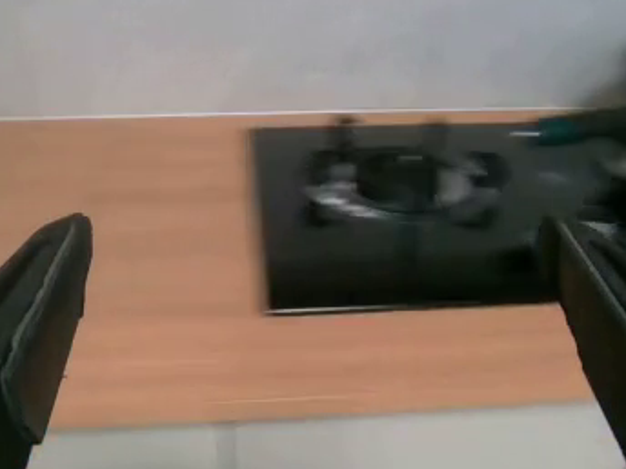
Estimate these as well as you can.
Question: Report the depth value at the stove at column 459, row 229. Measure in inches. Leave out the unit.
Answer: 25.7

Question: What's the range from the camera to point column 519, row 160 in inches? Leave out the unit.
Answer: 31.7

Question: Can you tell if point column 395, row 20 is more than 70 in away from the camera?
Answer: No.

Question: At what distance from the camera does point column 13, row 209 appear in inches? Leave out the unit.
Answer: 24.9

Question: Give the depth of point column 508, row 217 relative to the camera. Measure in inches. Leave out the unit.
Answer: 26.8

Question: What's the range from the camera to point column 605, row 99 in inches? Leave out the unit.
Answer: 40.0

